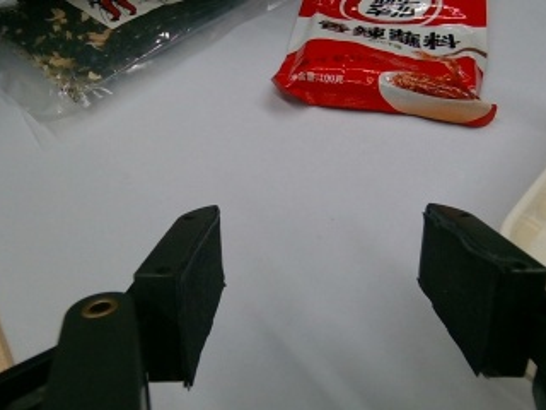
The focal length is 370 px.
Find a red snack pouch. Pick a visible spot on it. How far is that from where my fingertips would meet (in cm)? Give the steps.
Where the fingertips would meet: pixel (320, 226), depth ≈ 11.2 cm
Red snack pouch: pixel (388, 55), depth ≈ 26.4 cm
Ahead = object depth - fingertip depth = 26.4 - 11.2 = 15.2 cm
Right of the fingertips ≈ 6.0 cm
Down from the fingertips ≈ -11.3 cm
Distance = √(ahead² + right² + down²) = √(15.2² + 6.0² + (-11.3)²) = 19.9 cm
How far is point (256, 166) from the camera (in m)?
0.223
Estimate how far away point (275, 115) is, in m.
0.251
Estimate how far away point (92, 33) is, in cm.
27.7
